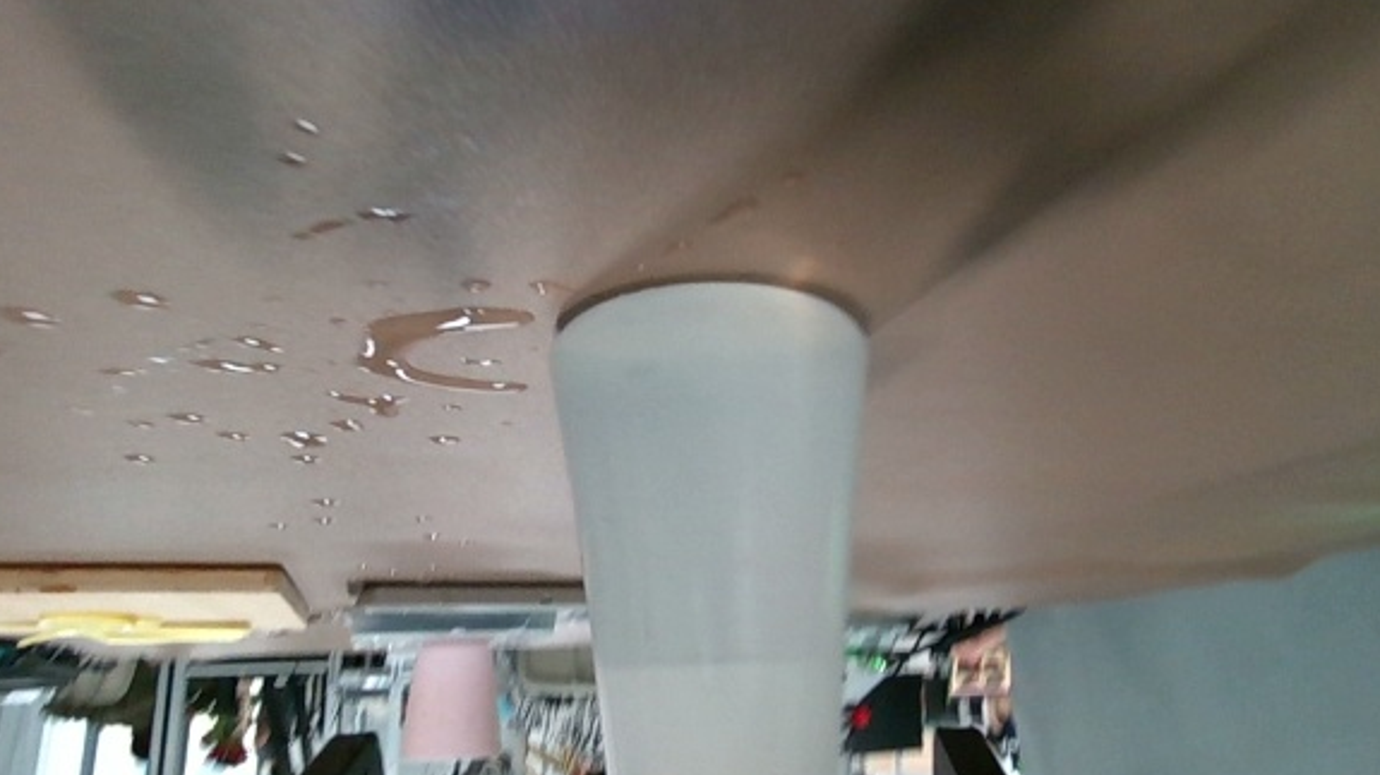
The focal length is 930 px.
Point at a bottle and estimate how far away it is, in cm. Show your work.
Pixel: (714, 541)
Opposite edges: (594, 627), (843, 627)
Size in the image = 843 - 594 = 249 px
True size: about 5.3 cm
Depth = focal length * true size / size in the image = 930 * 5.3 / 249 = 19.8 cm
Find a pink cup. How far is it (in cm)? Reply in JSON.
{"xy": [450, 701], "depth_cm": 68.8}
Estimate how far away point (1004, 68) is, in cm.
12.1
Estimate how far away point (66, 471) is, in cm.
31.4
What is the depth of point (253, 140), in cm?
13.0
